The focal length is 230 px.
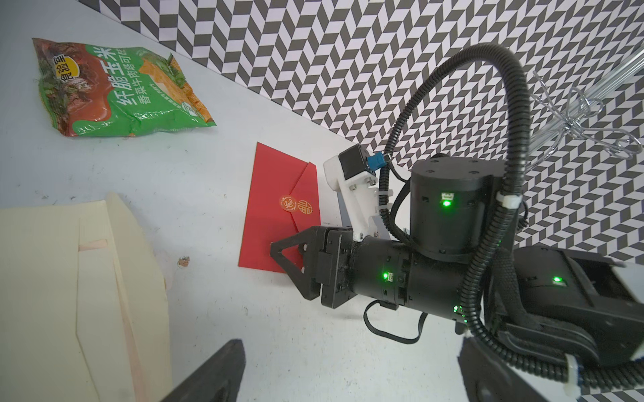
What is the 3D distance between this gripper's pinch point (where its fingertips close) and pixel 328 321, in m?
0.201

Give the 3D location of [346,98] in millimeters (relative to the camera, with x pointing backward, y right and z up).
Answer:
(-532, 14, 260)

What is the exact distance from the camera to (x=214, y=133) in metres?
0.357

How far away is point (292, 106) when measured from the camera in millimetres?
521

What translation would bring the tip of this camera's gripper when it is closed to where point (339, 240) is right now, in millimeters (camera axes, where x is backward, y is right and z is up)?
(-108, -2, 30)

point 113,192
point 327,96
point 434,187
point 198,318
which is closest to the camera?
point 434,187

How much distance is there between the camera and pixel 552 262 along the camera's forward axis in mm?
163

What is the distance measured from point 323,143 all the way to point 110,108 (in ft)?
1.176

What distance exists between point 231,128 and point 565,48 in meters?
0.762

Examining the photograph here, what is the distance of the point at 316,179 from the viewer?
0.434 m

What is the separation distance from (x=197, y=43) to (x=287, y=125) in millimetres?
200

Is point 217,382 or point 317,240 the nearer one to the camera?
point 217,382

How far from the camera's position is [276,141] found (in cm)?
43.4

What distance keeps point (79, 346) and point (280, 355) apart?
0.499ft

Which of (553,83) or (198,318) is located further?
(553,83)

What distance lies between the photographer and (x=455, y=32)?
471 mm

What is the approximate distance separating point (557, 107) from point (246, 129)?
33.00 inches

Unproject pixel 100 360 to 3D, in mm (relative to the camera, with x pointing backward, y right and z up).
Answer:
(-166, -178, -99)

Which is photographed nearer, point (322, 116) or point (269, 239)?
point (269, 239)

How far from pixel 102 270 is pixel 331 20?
19.11 inches

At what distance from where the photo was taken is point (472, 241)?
0.157m

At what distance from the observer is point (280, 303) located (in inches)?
10.28

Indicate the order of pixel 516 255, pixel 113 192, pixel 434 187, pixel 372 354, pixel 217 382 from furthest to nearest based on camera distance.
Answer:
pixel 372 354, pixel 113 192, pixel 516 255, pixel 434 187, pixel 217 382

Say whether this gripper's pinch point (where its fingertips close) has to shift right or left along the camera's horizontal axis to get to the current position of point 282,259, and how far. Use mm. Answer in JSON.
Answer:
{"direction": "left", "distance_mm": 66}

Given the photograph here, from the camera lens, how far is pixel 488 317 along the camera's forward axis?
0.508 feet

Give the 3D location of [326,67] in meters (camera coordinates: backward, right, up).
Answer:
(-0.476, -0.030, 0.295)

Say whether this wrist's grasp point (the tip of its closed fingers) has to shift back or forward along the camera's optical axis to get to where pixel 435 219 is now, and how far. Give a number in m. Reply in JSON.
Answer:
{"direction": "forward", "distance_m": 0.062}
